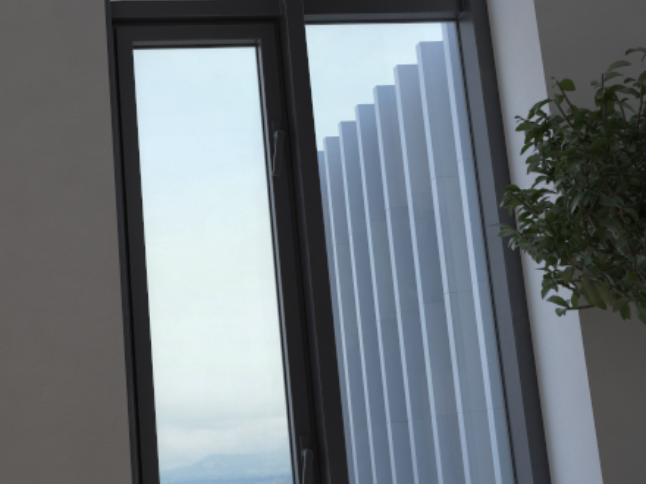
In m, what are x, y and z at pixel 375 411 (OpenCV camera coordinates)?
(0.15, 0.52, 4.13)

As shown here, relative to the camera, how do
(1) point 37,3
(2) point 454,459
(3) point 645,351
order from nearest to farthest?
1. (1) point 37,3
2. (3) point 645,351
3. (2) point 454,459

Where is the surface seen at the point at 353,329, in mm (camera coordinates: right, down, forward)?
(90, 272, 4162)

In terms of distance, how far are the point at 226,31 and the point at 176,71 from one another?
0.68ft

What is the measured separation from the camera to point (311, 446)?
4.01 metres

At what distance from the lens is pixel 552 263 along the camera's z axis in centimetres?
336

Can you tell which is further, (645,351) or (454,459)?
(454,459)

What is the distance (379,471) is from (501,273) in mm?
728

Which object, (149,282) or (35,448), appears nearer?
(35,448)

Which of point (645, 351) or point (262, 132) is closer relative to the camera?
point (645, 351)

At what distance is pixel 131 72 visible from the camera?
13.4 ft

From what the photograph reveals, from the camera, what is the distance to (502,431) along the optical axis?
4217 millimetres

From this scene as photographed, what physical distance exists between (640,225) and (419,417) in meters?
1.19

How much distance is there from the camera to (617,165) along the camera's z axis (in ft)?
10.8

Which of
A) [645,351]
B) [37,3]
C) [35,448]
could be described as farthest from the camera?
[645,351]

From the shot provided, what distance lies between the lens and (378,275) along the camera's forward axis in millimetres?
4214

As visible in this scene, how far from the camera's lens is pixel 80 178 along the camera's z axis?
3.56 metres

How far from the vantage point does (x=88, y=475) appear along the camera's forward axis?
3.42 meters

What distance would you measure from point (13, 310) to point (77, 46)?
2.54 ft

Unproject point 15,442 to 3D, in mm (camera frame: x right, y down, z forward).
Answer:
(-805, 527, 3389)

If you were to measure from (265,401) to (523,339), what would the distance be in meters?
0.82

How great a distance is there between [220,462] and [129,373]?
0.41 metres

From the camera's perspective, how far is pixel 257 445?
402cm
